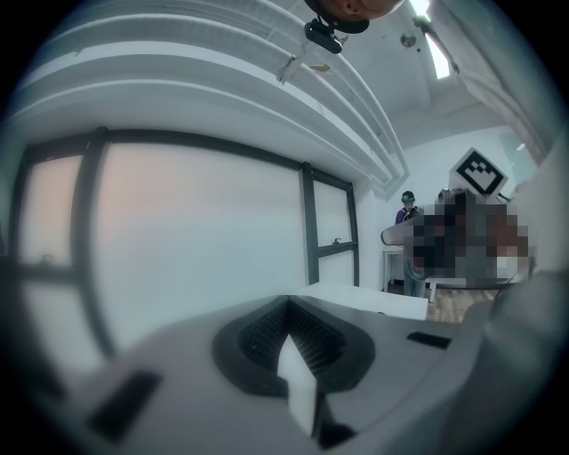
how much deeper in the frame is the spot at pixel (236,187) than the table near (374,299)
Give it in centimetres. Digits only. 39.4
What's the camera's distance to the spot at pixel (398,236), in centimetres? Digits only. 15.3
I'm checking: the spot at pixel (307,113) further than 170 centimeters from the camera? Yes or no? no
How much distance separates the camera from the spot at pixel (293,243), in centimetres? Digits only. 117.6
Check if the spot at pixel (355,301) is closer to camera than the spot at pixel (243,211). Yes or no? yes
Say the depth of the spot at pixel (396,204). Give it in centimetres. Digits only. 208.9
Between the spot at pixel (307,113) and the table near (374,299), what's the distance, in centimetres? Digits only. 129.2
